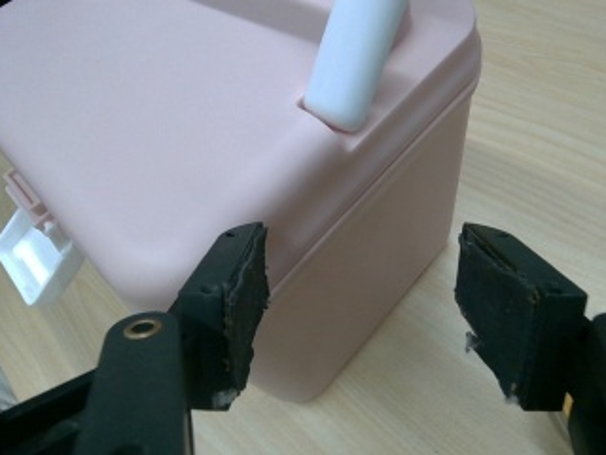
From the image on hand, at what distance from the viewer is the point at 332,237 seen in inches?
4.98

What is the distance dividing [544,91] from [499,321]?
0.295m

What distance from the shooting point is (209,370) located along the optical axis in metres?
0.074

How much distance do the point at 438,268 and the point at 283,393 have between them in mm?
118

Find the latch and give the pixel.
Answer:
(35, 256)

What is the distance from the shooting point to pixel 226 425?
22.2 cm

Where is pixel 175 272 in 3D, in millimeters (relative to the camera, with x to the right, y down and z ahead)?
(-29, 10, 94)

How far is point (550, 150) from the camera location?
0.273m

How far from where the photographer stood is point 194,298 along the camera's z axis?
0.070 m

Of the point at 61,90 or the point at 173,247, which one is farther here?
the point at 61,90

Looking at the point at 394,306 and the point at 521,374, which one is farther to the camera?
the point at 394,306

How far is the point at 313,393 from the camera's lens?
21.3cm

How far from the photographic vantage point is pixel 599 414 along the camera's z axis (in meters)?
0.060

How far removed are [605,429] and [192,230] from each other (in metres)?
0.087

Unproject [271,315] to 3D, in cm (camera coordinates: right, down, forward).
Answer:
(-0.9, 2.7, 12.7)

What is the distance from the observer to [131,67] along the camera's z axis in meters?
0.155

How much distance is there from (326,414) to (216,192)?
0.501ft

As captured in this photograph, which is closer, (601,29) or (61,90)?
(61,90)
